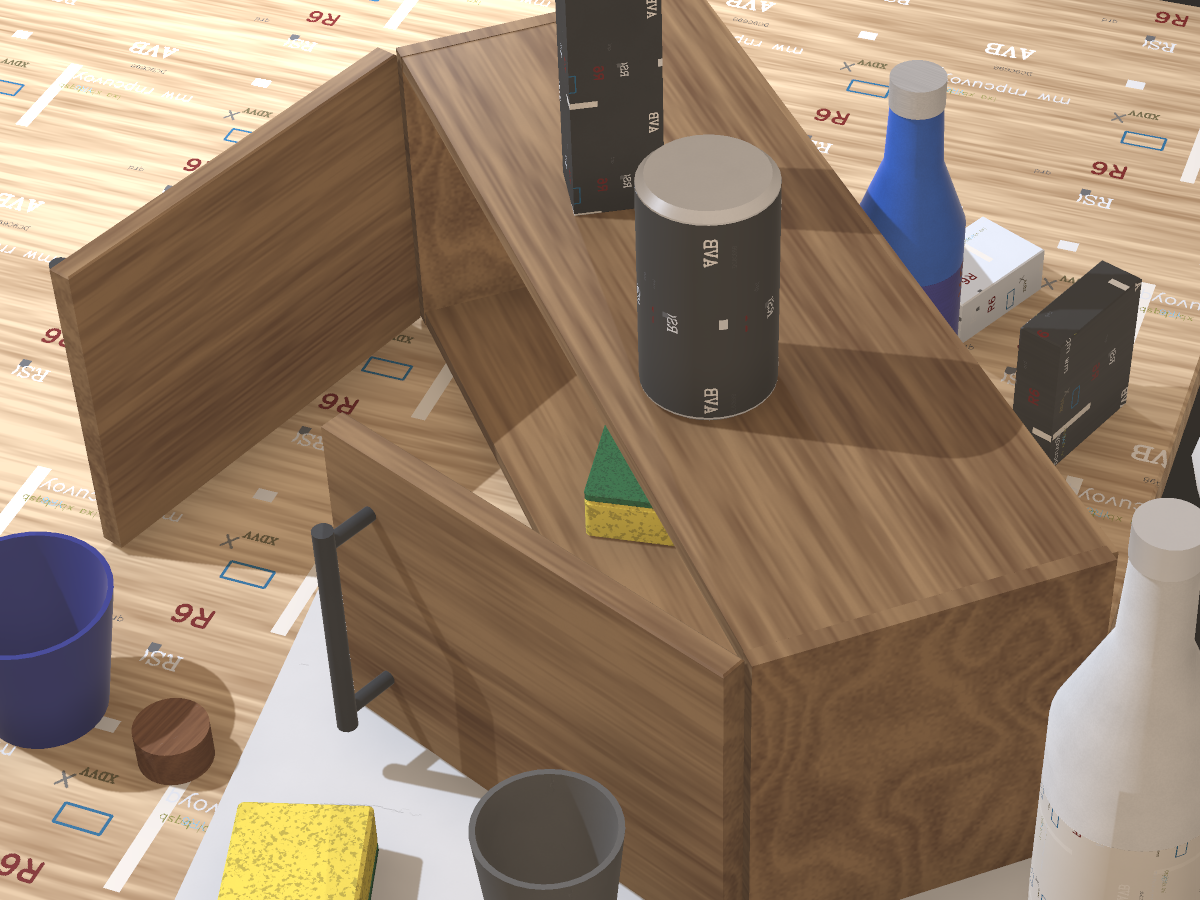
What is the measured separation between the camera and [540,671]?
127.7cm

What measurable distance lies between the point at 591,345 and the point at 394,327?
0.324 m

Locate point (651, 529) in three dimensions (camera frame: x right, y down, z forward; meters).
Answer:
(0.028, 0.043, 1.486)

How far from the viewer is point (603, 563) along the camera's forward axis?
4.873ft

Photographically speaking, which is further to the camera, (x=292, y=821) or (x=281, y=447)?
(x=281, y=447)

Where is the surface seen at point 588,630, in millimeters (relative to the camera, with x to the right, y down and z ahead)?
(-5, 80, 1228)

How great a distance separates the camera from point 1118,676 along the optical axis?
1.114 meters

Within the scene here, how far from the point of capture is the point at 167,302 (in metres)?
1.460

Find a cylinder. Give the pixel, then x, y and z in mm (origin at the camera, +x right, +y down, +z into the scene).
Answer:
[173, 741], at (-214, 146, 1383)

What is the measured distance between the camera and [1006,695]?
1.250 metres

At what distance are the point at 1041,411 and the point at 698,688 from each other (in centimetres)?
40.7

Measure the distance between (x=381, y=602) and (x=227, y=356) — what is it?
23.4cm

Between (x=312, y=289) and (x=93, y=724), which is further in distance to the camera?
(x=312, y=289)

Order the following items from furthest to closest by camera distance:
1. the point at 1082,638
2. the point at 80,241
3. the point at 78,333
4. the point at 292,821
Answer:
the point at 80,241, the point at 78,333, the point at 292,821, the point at 1082,638

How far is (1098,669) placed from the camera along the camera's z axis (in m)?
1.124

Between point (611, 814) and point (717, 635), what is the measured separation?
0.734 feet

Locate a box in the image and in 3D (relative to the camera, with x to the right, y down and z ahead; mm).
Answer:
(1077, 359), at (261, -49, 1508)

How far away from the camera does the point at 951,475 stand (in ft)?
4.139

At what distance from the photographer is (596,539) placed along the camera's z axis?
1.499m
